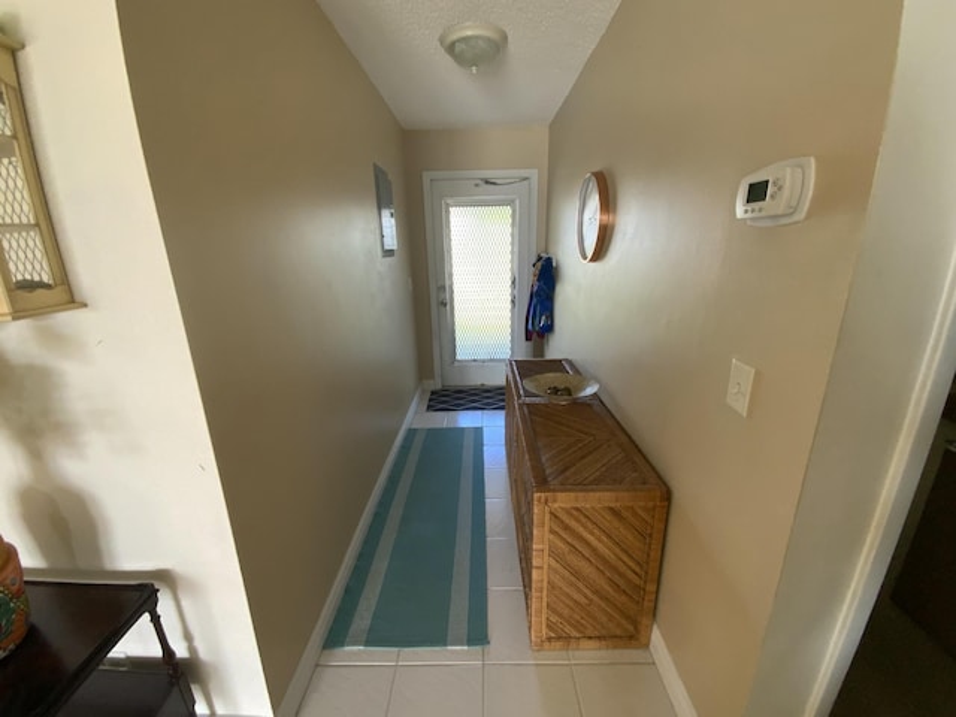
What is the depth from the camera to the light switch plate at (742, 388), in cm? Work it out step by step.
Edges: (744, 363), (735, 411)
Physical size parallel to the image plane: about 11.1 cm
Apparent size = sqrt((744 - 735)^2 + (411 - 363)^2) = 49 px
Focal length: about 390 px
Depth = focal length * physical size / apparent size = 390 * 11.1 / 49 = 88.3 cm
